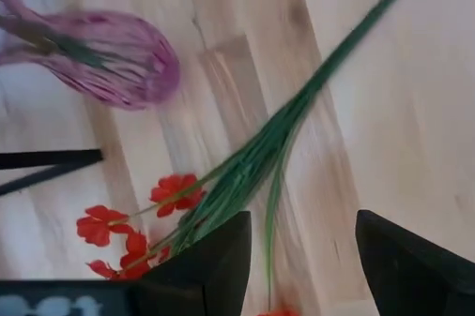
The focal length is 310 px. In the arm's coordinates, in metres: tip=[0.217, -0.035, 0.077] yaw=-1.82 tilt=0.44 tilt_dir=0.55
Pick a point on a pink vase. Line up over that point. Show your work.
Pink vase: at (138, 82)
Where the gripper would land: (341, 194)
Gap right in the picture ~ -0.127 m
Gap up in the picture ~ 0.074 m
Picture right, in the arm's axes = (cos(yaw), sin(yaw)) = (cos(-1.82), sin(-1.82)) = (-0.247, -0.969)
Picture up, in the arm's axes = (-sin(yaw), cos(yaw)) = (0.969, -0.247)
Move = gap right * picture right + gap up * picture up = -0.127 * (-0.247, -0.969) + 0.074 * (0.969, -0.247) = (0.103, 0.105) m
Target = tip + move = (0.217, -0.035) + (0.103, 0.105) = (0.320, 0.070) m
Distance to move = sqrt(0.103**2 + 0.105**2) = 0.147 m
Lined up before the move (within 0.02 m)? 0.147 >= 0.02, so no
